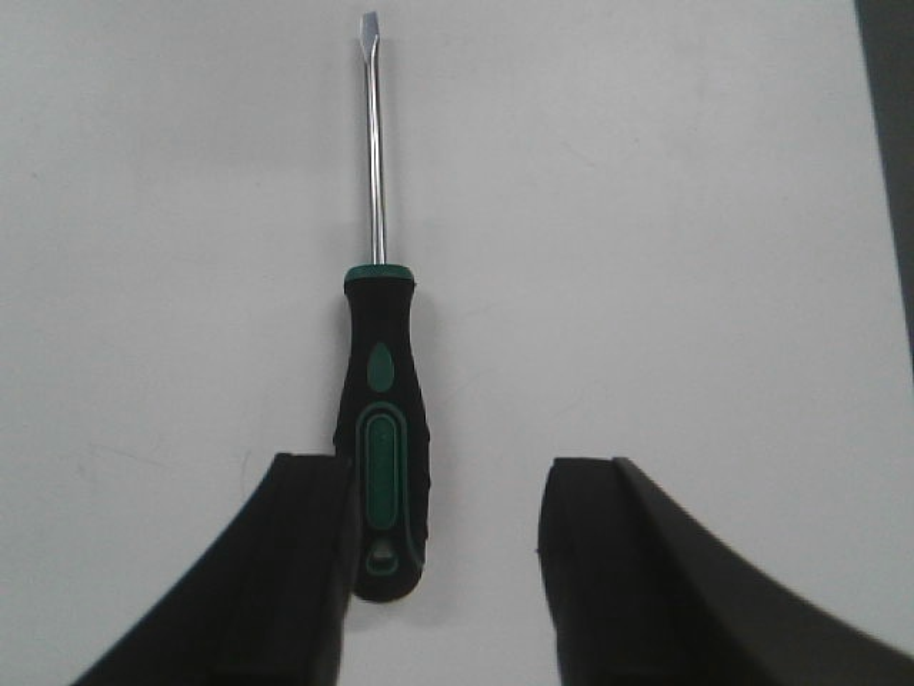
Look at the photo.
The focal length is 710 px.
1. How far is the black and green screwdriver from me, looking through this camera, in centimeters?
around 22.3 cm
